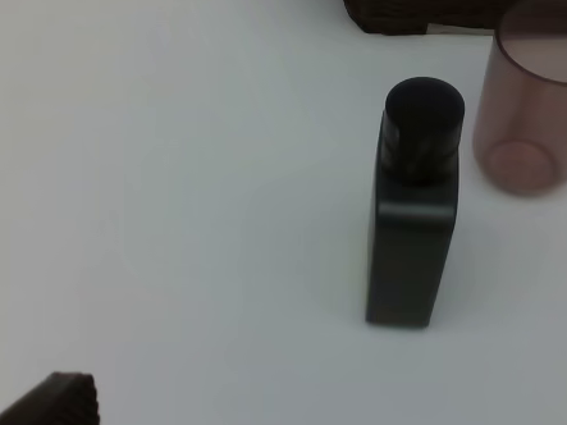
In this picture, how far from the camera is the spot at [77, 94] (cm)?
48.1 cm from the camera.
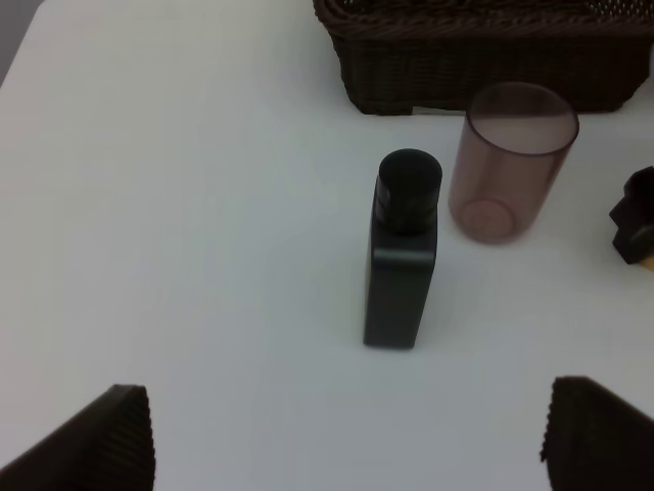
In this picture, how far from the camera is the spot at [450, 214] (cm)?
45.0 cm from the camera.
